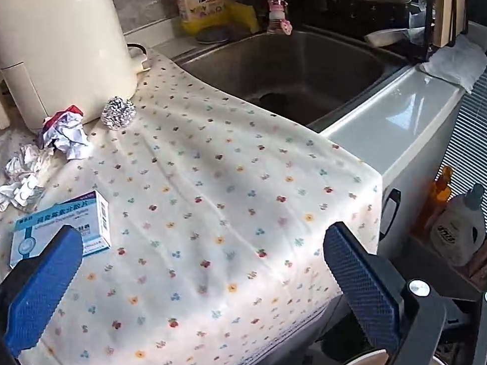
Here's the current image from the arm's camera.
Input: How much jaw opening does the foil ball require (inches)?
Output: Best guess: 1.7in.
Input: Give the depth of the white appliance near (51, 20) relative to the camera. Report lengths in inches.
Output: 13.7in.
